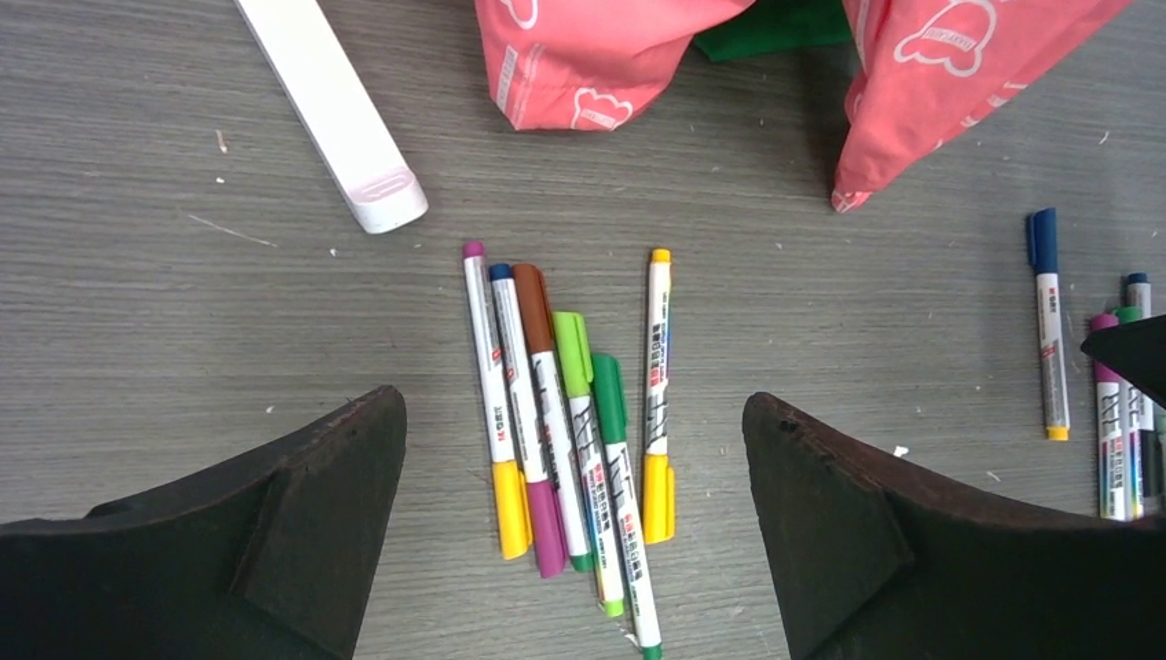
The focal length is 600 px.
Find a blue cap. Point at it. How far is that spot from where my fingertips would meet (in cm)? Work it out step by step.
Where the fingertips would meet: at (572, 405), depth ≈ 14.9 cm
Blue cap: at (1042, 220), depth ≈ 35.7 cm
Forward = object depth - fingertip depth = 35.7 - 14.9 = 20.8 cm
Right of the fingertips ≈ 28.2 cm
Down from the fingertips ≈ -8.7 cm
Straight-line distance = √(forward² + right² + down²) = √(20.8² + 28.2² + (-8.7)²) = 36.1 cm
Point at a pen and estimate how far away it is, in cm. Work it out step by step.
Pixel: (508, 477)
Edge pixels: (476, 241), (518, 556)
Size in the image = √((518 - 476)² + (556 - 241)²) = 318 px
Physical size ≈ 14.0 cm
Distance from the camera = focal length × physical size / size in the image = 600 × 14.0 / 318 = 26.4 cm
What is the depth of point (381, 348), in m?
0.262
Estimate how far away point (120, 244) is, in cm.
24.2
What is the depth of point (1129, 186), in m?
0.391
